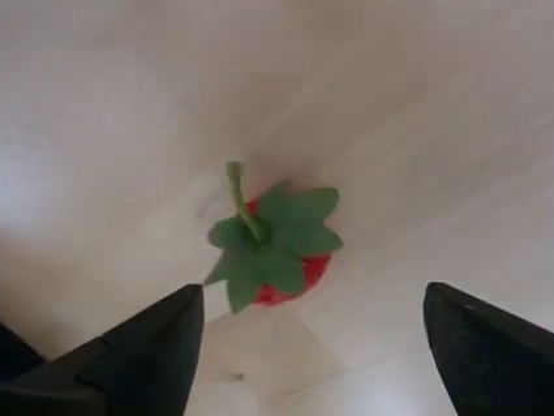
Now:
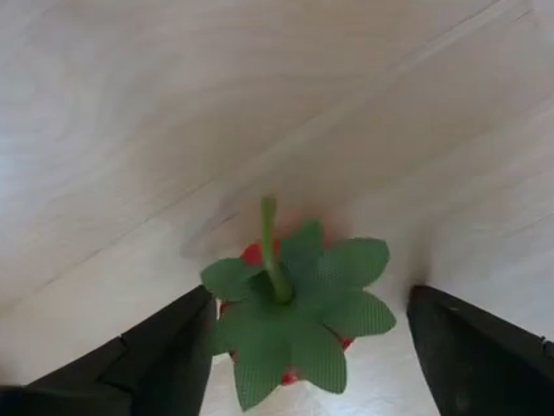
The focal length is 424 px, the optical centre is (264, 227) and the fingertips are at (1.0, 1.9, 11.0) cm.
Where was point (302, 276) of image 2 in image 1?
[275, 222]
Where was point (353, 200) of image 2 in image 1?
[325, 158]
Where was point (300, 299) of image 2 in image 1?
[275, 238]
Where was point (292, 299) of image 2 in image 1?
[268, 239]
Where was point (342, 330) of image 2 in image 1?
[305, 254]
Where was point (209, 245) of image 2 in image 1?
[218, 209]
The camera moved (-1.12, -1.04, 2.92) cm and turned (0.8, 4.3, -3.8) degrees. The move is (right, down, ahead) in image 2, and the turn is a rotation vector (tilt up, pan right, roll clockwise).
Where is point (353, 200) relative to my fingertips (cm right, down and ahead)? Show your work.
Match in image 1: (325, 158)
Lens distortion: small
Corrected for the turn = (325, 158) rotated by (-0.8, -4.3, 3.8) degrees = (297, 168)
Disparity in x = 297 - 353 = -56 px
Pixels from centre = 297 - 264 = 33 px
Depth = (focal length * move right - pixels from centre * move ahead) / disparity = (424 * (-1.12) - 33 * 2.92) / (-56) = (-474.88 - 96.36) / (-56) = -571.24 / (-56) = 10.2 cm
Right of the camera = (x - centre x) * depth / focal length = (353 - 264) * 10.2 / 424 = 2.1 cm
Down from the camera = (y - centre y) * depth / focal length = (200 - 227) * 10.2 / 424 = -0.6 cm
From the fingertips = (right, down, depth) - fingertips = (2.1, -0.6, 10.2) - (1.0, 1.9, 11.0) = (1.1, -2.5, -0.8) cm
Is that point where the fingertips would close? no
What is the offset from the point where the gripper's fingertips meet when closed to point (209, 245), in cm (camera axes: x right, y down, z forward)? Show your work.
Match in image 1: (218, 209)
Lens distortion: small
Corrected for the turn = (218, 209) rotated by (-0.8, -4.3, 3.8) degrees = (187, 211)
Disparity in y = 211 - 245 = -34 px
Pixels from centre = 211 - 227 = -16 px
Depth = (focal length * move down - pixels from centre * move ahead) / disparity = (424 * (-1.04) - (-16) * 2.92) / (-34) = (-440.96 - (-46.72)) / (-34) = -394.24 / (-34) = 11.6 cm
Right of the camera = (x - centre x) * depth / focal length = (209 - 264) * 11.6 / 424 = -1.5 cm
Down from the camera = (y - centre y) * depth / focal length = (245 - 227) * 11.6 / 424 = 0.5 cm
From the fingertips = (right, down, depth) - fingertips = (-1.5, 0.5, 11.6) - (1.0, 1.9, 11.0) = (-2.5, -1.4, 0.6) cm
Is that point where the fingertips would close? maybe
